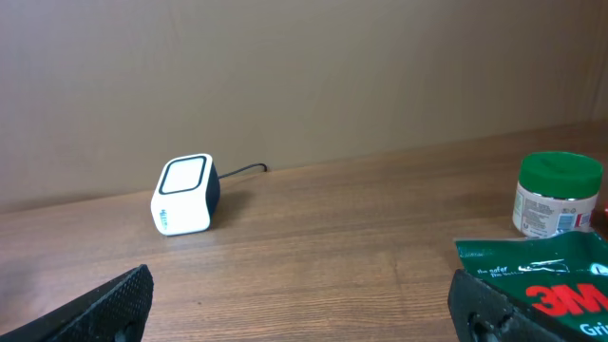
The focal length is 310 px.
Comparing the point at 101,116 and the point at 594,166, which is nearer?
the point at 594,166

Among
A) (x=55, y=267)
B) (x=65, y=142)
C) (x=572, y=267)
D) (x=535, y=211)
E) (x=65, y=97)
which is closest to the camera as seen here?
(x=572, y=267)

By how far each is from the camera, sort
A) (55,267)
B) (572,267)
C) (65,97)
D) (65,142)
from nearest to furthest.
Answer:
(572,267), (55,267), (65,97), (65,142)

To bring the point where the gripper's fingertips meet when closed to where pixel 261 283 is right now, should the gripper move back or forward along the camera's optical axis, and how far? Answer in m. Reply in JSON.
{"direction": "forward", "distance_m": 0.265}

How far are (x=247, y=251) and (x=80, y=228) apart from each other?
0.371m

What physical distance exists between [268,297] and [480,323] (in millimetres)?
289

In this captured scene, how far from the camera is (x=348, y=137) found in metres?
0.613

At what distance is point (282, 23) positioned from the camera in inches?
20.59

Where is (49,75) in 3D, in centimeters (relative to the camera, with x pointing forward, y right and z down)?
(57.2, -47.1, -17.7)

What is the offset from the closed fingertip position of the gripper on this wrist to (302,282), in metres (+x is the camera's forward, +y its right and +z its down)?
(0.255, 0.002, 0.093)

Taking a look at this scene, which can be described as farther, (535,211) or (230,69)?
(230,69)

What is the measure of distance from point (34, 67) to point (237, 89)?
0.377 m

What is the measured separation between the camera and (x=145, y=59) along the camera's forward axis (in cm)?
55.6

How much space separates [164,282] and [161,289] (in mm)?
13

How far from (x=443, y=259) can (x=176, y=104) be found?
1.711 ft

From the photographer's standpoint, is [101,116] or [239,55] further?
[101,116]

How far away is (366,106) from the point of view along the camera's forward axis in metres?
0.584

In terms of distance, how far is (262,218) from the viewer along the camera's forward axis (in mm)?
488

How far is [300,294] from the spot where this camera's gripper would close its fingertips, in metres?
0.260

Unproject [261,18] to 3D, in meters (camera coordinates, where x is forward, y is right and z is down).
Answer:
(0.521, -0.067, -0.257)

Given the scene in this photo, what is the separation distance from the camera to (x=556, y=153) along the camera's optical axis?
0.343m

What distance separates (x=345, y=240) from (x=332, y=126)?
269mm

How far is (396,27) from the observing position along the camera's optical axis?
0.522 metres

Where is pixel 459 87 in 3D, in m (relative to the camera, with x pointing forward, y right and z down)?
(0.565, 0.292, -0.151)

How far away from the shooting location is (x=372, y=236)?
0.400 meters

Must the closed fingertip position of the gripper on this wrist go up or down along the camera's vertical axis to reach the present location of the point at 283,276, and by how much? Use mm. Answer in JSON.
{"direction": "down", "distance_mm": 91}

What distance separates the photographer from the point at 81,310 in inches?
2.60
